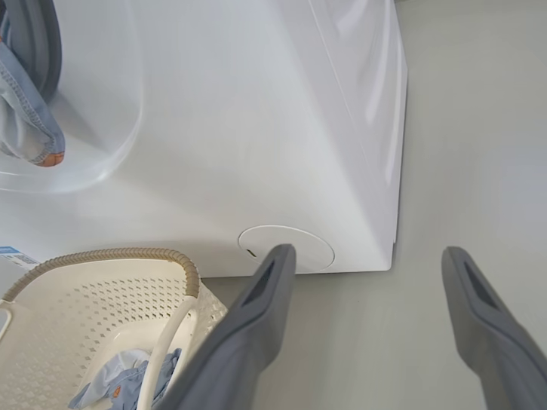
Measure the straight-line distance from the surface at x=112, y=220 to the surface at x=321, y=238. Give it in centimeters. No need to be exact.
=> About 22 cm
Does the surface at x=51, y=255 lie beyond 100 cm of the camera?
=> No
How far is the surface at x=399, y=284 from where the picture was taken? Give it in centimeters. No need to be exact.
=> About 40 cm
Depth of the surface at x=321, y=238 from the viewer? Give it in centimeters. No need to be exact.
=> About 37 cm
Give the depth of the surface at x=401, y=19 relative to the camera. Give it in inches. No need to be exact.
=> About 28 in
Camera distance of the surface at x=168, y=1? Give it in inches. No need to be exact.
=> About 8 in
